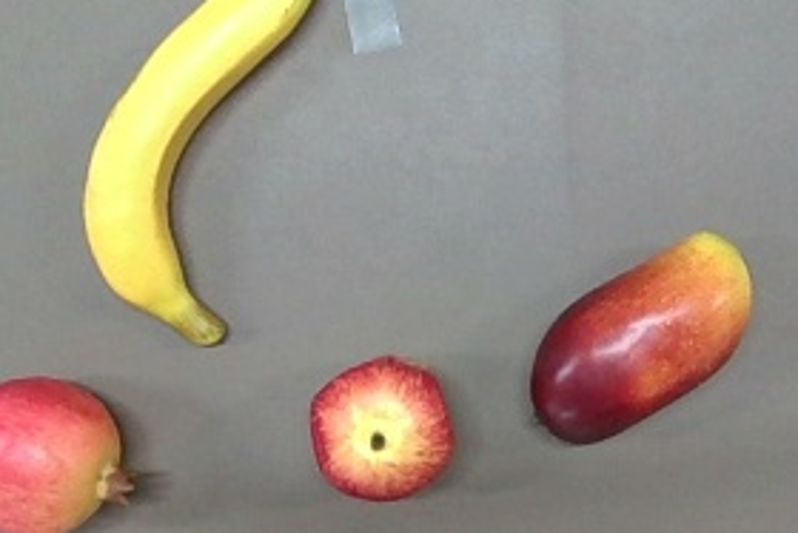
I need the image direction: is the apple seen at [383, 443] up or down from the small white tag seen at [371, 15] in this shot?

down

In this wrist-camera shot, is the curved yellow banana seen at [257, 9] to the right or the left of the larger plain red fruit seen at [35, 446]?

right

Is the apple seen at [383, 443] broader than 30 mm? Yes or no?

Yes

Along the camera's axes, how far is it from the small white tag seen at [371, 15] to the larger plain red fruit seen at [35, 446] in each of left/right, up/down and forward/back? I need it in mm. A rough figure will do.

left: 152, down: 207, back: 33

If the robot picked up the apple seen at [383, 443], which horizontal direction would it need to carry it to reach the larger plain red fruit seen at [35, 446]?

left

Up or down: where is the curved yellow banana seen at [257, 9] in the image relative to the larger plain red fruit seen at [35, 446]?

up

